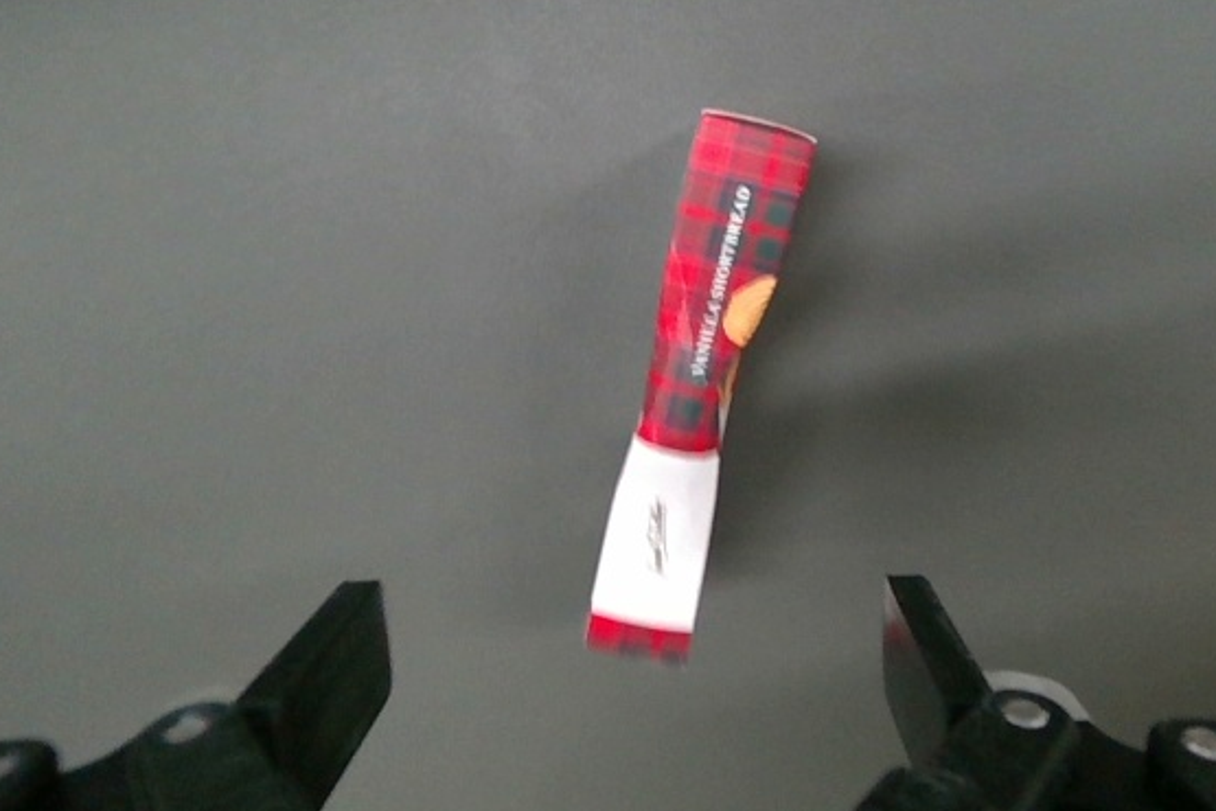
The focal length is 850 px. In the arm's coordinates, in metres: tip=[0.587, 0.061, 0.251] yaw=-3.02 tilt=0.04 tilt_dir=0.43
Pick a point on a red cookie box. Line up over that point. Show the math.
Red cookie box: pixel (697, 384)
Where the gripper would land: (671, 387)
Gap right in the image ≈ 0.009 m
Gap up in the image ≈ 0.001 m
Image right, in the arm's axes = (cos(yaw), sin(yaw)) = (cos(-3.02), sin(-3.02)) = (-0.993, -0.121)
Image up, in the arm's axes = (-sin(yaw), cos(yaw)) = (0.121, -0.993)
Move = gap right × image right + gap up × image up = 0.009 × (-0.993, -0.121) + 0.001 × (0.121, -0.993) = (-0.009, -0.002) m
Target = tip + move = (0.587, 0.061) + (-0.009, -0.002) = (0.578, 0.059) m
Distance to move = √((-0.009)² + (-0.002)²) = 0.009 m
Lined up already (within 0.02 m)? 0.009 < 0.02, so yes
